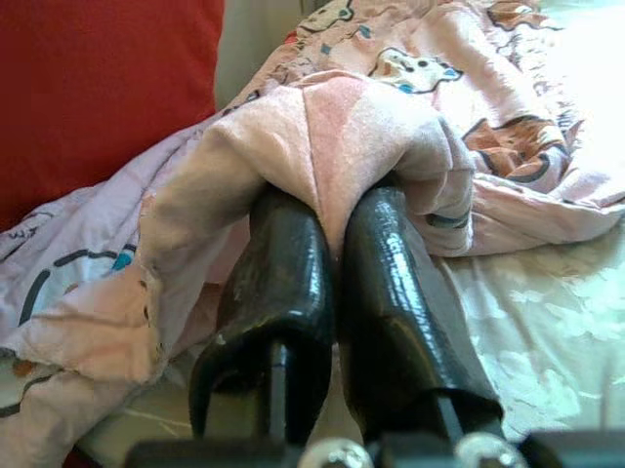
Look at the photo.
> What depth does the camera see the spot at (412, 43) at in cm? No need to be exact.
Depth: 90 centimetres.
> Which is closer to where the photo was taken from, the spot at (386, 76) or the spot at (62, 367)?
I'd say the spot at (62, 367).
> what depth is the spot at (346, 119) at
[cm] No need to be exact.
Depth: 8 centimetres.
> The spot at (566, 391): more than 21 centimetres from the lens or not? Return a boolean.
True
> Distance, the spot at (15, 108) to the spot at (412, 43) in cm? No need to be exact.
Roughly 80 centimetres.
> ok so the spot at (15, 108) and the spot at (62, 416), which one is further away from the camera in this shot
I think the spot at (15, 108).
